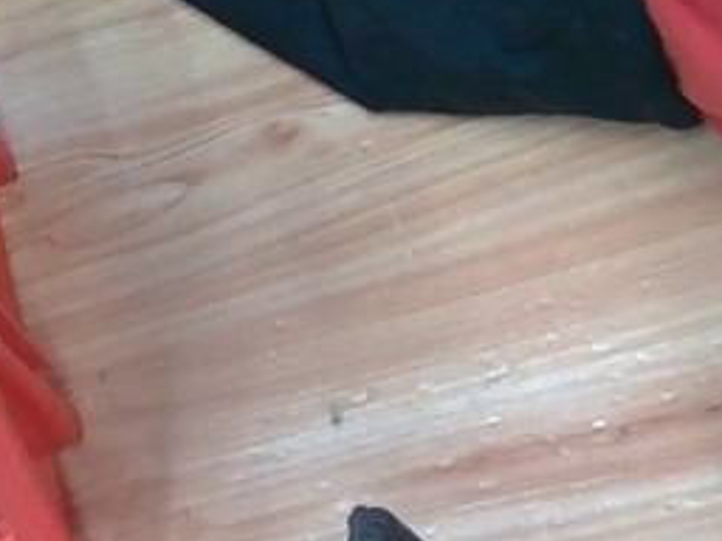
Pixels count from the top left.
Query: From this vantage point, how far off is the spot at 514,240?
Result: The camera is 33.1 cm from the spot at 514,240.
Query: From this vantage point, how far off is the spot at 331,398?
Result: The camera is 31.8 cm from the spot at 331,398.
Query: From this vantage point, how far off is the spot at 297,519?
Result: The camera is 30.5 cm from the spot at 297,519.
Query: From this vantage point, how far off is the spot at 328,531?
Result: The camera is 30.3 cm from the spot at 328,531.
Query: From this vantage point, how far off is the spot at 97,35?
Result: The camera is 38.2 cm from the spot at 97,35.
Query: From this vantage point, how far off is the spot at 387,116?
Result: The camera is 35.3 cm from the spot at 387,116.
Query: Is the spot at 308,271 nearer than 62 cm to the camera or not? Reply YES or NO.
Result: YES.
